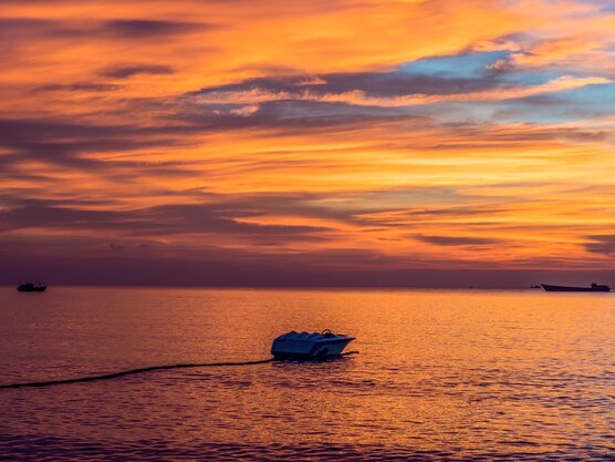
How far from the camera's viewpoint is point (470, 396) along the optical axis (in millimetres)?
59265

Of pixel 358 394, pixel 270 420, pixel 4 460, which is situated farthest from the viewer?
pixel 358 394

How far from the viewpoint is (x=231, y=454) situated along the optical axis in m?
39.8

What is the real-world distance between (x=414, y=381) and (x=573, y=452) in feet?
89.7

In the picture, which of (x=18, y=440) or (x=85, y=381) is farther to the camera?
(x=85, y=381)

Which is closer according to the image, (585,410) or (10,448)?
(10,448)

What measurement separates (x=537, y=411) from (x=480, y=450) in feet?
42.6

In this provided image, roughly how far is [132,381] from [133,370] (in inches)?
254

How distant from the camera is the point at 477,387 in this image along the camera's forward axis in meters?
64.5

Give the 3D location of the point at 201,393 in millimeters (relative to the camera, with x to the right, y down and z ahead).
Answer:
(-7617, 11733, 58932)

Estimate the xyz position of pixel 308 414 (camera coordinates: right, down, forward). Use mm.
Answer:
(36, 11475, 50942)

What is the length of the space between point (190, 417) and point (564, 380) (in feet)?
116

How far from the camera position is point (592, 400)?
5786 cm

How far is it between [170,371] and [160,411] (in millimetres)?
21178

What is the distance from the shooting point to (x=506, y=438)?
44.0 metres

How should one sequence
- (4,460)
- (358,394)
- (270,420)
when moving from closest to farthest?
(4,460)
(270,420)
(358,394)

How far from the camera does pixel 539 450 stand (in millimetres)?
41078

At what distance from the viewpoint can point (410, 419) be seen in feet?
162

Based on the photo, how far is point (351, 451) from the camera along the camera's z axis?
40690 millimetres

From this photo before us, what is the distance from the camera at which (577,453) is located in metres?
40.5

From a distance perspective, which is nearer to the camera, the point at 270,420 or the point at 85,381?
the point at 270,420

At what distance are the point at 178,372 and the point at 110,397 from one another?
15.1 meters

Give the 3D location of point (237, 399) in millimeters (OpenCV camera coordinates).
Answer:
(-4875, 11680, 56703)
